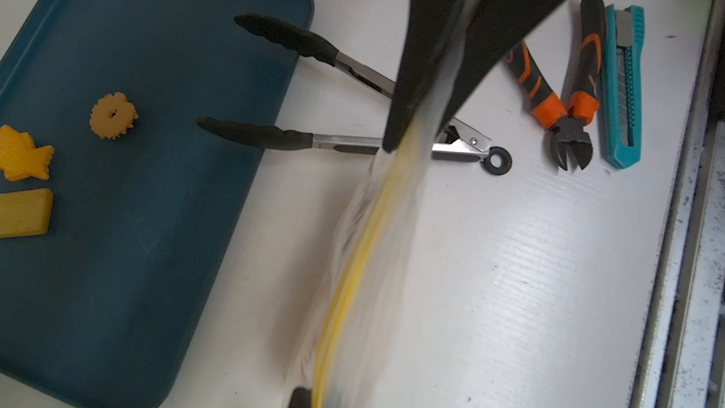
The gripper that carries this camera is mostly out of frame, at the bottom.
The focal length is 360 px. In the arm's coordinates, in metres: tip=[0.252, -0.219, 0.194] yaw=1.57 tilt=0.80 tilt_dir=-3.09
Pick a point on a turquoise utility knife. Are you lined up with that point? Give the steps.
Turquoise utility knife: at (620, 109)
Where the gripper would land if lowered vertically: (333, 360)
Gap right in the picture ≈ 0.244 m
Gap up in the picture ≈ 0.180 m
Picture right, in the arm's axes = (cos(yaw), sin(yaw)) = (cos(1.57), sin(1.57)) = (0.001, 1.000)
Picture up, in the arm's axes = (-sin(yaw), cos(yaw)) = (-1.000, 0.001)
Move = gap right × picture right + gap up × picture up = 0.244 × (0.001, 1.000) + 0.180 × (-1.000, 0.001) = (-0.180, 0.244) m
Goal = tip + move = (0.252, -0.219) + (-0.180, 0.244) = (0.072, 0.025) m
Length of the move = √((-0.180)² + 0.244²) = 0.303 m
Lined up (within 0.02 m)? 0.303 ≥ 0.02, so no
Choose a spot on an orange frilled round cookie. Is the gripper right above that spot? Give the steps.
Orange frilled round cookie: at (113, 113)
Where the gripper would land if lowered vertically: (333, 360)
Gap right in the picture ≈ -0.193 m
Gap up in the picture ≈ 0.196 m
Picture right, in the arm's axes = (cos(yaw), sin(yaw)) = (cos(1.57), sin(1.57)) = (0.001, 1.000)
Picture up, in the arm's axes = (-sin(yaw), cos(yaw)) = (-1.000, 0.001)
Move = gap right × picture right + gap up × picture up = -0.193 × (0.001, 1.000) + 0.196 × (-1.000, 0.001) = (-0.196, -0.193) m
Goal = tip + move = (0.252, -0.219) + (-0.196, -0.193) = (0.056, -0.412) m
Length of the move = √((-0.196)² + (-0.193)²) = 0.275 m
Lined up (within 0.02 m)? 0.275 ≥ 0.02, so no
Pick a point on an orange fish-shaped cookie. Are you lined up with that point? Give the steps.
Orange fish-shaped cookie: at (13, 154)
Where the gripper would land if lowered vertically: (333, 360)
Gap right in the picture ≈ -0.267 m
Gap up in the picture ≈ 0.156 m
Picture right, in the arm's axes = (cos(yaw), sin(yaw)) = (cos(1.57), sin(1.57)) = (0.001, 1.000)
Picture up, in the arm's axes = (-sin(yaw), cos(yaw)) = (-1.000, 0.001)
Move = gap right × picture right + gap up × picture up = -0.267 × (0.001, 1.000) + 0.156 × (-1.000, 0.001) = (-0.156, -0.267) m
Goal = tip + move = (0.252, -0.219) + (-0.156, -0.267) = (0.096, -0.486) m
Length of the move = √((-0.156)² + (-0.267)²) = 0.309 m
Lined up (within 0.02 m)? 0.309 ≥ 0.02, so no
